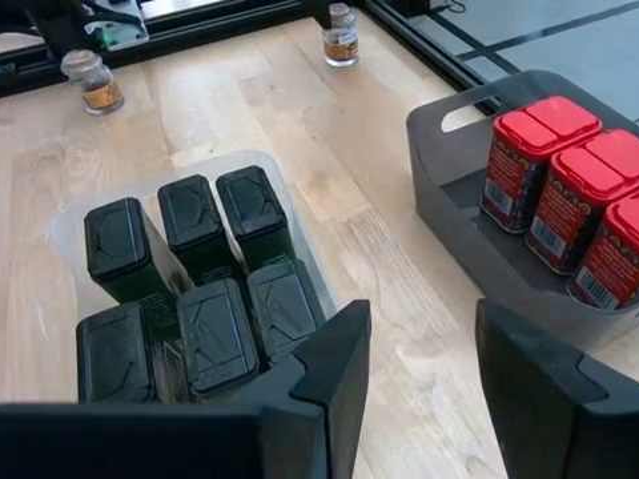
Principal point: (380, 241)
<question>Estimate where the jar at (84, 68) is relative to the camera in 3D, returning x, y, z in inches with axes x forward, y right, z down.</question>
<answer>(17.3, -12.1, -7.0)</answer>
